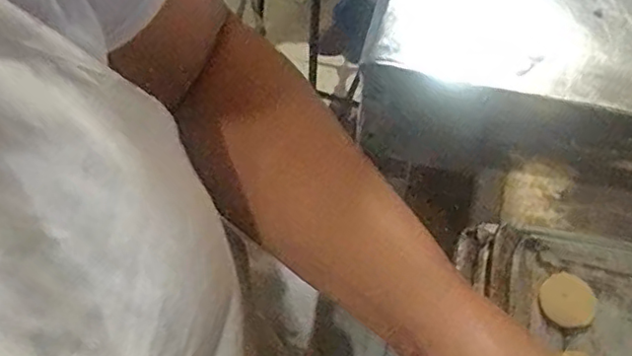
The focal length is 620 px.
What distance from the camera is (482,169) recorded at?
1.354 ft

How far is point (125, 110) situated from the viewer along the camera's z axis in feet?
0.781

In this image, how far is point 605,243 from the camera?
35.0 cm

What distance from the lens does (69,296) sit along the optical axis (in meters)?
0.203

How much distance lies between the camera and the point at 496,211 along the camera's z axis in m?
0.398

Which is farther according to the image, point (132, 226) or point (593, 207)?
point (593, 207)

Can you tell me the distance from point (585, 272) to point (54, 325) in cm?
27.1

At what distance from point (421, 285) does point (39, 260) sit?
145 mm

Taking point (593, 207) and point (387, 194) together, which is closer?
point (387, 194)

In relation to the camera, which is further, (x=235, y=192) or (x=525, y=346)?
(x=235, y=192)

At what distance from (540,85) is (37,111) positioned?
328 mm

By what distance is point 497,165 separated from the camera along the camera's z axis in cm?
41.5

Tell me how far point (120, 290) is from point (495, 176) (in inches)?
10.66

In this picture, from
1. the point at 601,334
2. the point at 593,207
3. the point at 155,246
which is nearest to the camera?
the point at 155,246

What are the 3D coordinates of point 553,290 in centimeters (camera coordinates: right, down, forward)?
(13.1, 6.2, 33.4)

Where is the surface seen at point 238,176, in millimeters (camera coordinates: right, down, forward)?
(-39, -1, 321)

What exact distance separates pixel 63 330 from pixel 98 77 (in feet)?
0.286

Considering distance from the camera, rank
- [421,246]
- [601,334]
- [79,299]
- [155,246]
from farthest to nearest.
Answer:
[601,334], [421,246], [155,246], [79,299]

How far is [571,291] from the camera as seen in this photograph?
33.2 centimetres

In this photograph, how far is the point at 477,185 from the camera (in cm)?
40.8

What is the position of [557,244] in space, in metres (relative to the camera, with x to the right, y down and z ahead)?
(0.139, 0.038, 0.348)

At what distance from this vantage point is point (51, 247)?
0.201 meters

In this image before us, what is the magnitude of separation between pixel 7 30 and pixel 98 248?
0.237 feet
